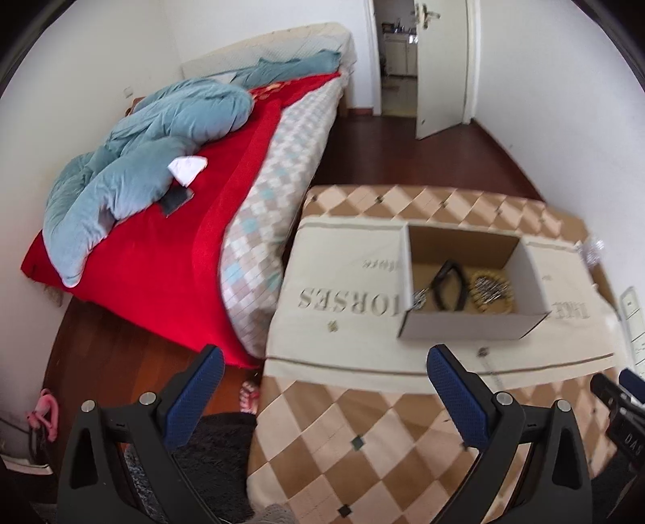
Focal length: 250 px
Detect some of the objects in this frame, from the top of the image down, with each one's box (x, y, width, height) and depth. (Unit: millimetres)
1. bed: [21, 23, 335, 344], 355 mm
2. red blanket: [21, 73, 317, 294], 382 mm
3. white tissue: [168, 156, 40, 31], 468 mm
4. black smartphone: [158, 185, 36, 32], 455 mm
5. white cardboard box: [398, 224, 153, 117], 315 mm
6. black bracelet: [430, 260, 38, 51], 289 mm
7. beaded bracelet: [470, 270, 44, 43], 295 mm
8. silver chain: [477, 347, 27, 44], 248 mm

